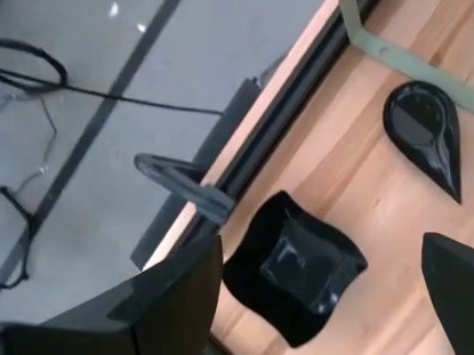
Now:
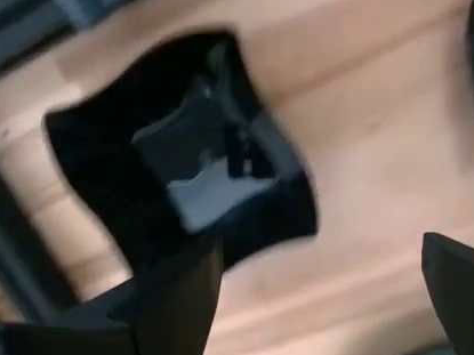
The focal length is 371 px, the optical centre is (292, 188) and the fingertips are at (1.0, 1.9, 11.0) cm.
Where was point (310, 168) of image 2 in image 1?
[354, 240]
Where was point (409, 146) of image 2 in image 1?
[400, 201]
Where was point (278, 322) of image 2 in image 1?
[387, 351]
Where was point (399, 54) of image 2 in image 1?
[369, 159]
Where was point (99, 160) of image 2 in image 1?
[251, 284]
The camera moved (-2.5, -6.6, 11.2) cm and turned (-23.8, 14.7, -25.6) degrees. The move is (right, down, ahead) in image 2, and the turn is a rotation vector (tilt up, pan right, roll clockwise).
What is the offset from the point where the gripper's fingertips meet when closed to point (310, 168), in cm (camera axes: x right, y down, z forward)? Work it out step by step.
Same point in image 1: (354, 240)
Lens distortion: small
With the camera's turn undone = (354, 240) rotated by (23.8, -14.7, 25.6) degrees = (266, 88)
Shift in y = 88 - 168 = -80 px
Pixels from centre = 88 - 188 = -100 px
Depth = (focal length * move down - pixels from centre * move ahead) / shift = (371 * (-6.6) - (-100) * 11.2) / (-80) = (-2448.6 - (-1120)) / (-80) = -1328.6 / (-80) = 16.6 cm
Right of the camera = (x - centre x) * depth / focal length = (310 - 292) * 16.6 / 371 = 0.8 cm
Down from the camera = (y - centre y) * depth / focal length = (168 - 188) * 16.6 / 371 = -0.9 cm
Offset = (right, down, depth) - fingertips = (0.8, -0.9, 16.6) - (1.0, 1.9, 11.0) = (-0.2, -2.8, 5.6) cm
Between the fingers? no
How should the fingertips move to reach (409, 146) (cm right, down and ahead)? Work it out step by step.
Same point in image 1: (400, 201)
Lens distortion: small
With the camera's turn undone = (400, 201) rotated by (23.8, -14.7, 25.6) degrees = (325, 73)
Shift in x = 325 - 409 = -84 px
Pixels from centre = 325 - 292 = 33 px
Depth = (focal length * move right - pixels from centre * move ahead) / shift = (371 * (-2.5) - 33 * 11.2) / (-84) = (-927.5 - 369.6) / (-84) = -1297.1 / (-84) = 15.4 cm
Right of the camera = (x - centre x) * depth / focal length = (409 - 292) * 15.4 / 371 = 4.9 cm
Down from the camera = (y - centre y) * depth / focal length = (146 - 188) * 15.4 / 371 = -1.7 cm
Offset = (right, down, depth) - fingertips = (4.9, -1.7, 15.4) - (1.0, 1.9, 11.0) = (3.9, -3.6, 4.4) cm
Between the fingers? no
